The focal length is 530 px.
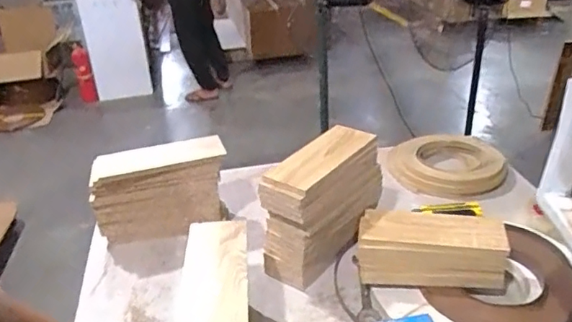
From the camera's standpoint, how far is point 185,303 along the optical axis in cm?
87.1

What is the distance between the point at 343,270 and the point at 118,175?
0.467m

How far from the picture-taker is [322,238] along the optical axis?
100.4cm

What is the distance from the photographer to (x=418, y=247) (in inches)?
34.66

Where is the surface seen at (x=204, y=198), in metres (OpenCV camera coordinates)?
(-0.169, 0.077, 1.099)

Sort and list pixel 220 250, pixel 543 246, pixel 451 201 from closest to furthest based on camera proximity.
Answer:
pixel 220 250 → pixel 543 246 → pixel 451 201

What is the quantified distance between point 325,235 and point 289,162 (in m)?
0.159

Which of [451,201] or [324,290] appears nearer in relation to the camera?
[324,290]

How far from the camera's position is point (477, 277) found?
0.894 metres

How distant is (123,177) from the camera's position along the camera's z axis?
3.372 feet

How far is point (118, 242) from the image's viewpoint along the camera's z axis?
1.092 m

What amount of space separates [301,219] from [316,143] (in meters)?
0.212

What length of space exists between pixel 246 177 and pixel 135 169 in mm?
323

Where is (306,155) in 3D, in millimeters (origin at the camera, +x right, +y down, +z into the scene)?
(39, -10, 996)

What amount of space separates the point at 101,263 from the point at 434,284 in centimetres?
64.1

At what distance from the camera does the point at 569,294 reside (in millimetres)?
894

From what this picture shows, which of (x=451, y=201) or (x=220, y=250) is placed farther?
(x=451, y=201)

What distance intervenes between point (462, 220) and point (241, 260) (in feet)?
1.352

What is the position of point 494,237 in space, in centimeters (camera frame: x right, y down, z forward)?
(34.7, 12.8, 87.7)

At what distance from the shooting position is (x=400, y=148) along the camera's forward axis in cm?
136.0

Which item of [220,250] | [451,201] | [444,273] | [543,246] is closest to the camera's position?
[220,250]

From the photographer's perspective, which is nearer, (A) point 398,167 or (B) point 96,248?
(B) point 96,248

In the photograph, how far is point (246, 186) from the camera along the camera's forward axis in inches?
50.82
